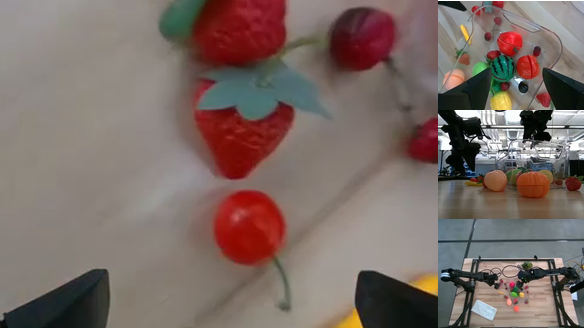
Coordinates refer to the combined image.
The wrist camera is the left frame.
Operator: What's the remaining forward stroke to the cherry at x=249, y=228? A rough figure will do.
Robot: About 3 centimetres along the axis.
